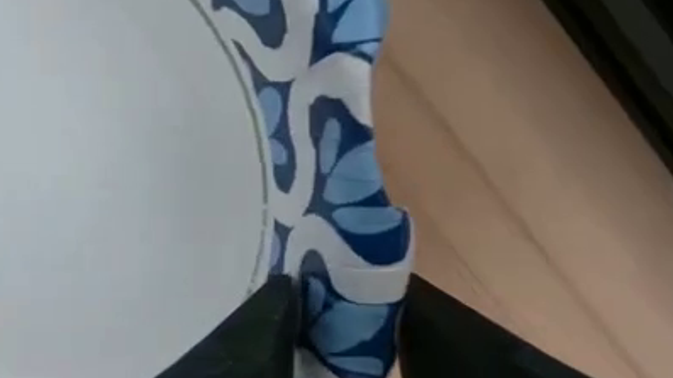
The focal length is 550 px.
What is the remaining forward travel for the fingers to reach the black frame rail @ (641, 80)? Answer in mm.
26 millimetres
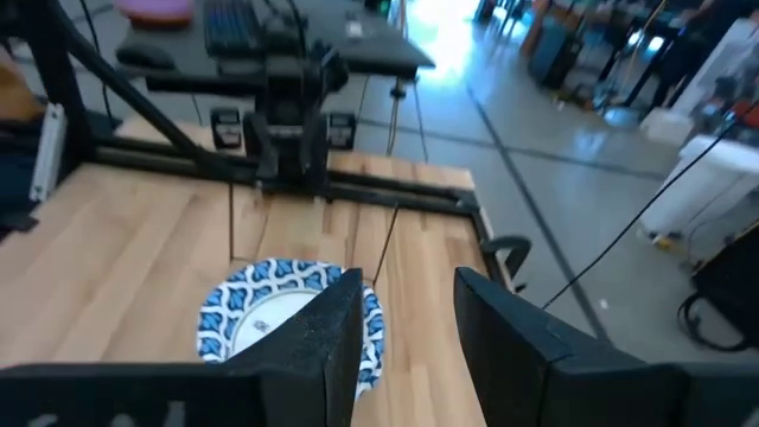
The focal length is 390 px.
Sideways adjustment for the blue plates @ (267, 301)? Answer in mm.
138 millimetres left
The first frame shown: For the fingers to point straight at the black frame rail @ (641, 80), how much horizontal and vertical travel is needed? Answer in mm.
65 millimetres right, 38 millimetres up
